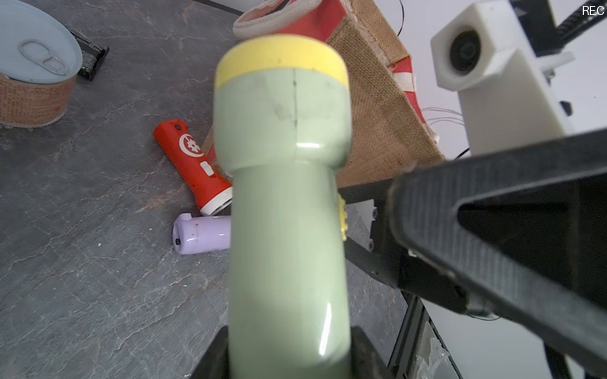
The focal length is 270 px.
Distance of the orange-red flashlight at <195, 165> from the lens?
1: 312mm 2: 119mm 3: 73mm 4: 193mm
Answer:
1
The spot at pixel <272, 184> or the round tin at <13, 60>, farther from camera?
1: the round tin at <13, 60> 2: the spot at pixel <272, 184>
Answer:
1
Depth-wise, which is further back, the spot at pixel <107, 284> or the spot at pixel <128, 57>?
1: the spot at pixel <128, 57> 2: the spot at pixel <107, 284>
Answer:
1
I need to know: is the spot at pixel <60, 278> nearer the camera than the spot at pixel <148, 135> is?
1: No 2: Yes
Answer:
2
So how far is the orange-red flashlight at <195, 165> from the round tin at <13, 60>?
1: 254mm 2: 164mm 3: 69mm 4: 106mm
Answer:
2
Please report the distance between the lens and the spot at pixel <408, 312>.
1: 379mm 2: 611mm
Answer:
2
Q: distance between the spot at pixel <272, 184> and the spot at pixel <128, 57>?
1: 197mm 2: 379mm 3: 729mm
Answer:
2
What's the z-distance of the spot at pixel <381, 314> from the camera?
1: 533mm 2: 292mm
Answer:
1
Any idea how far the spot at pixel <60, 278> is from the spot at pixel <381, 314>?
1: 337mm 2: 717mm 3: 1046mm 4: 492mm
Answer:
4
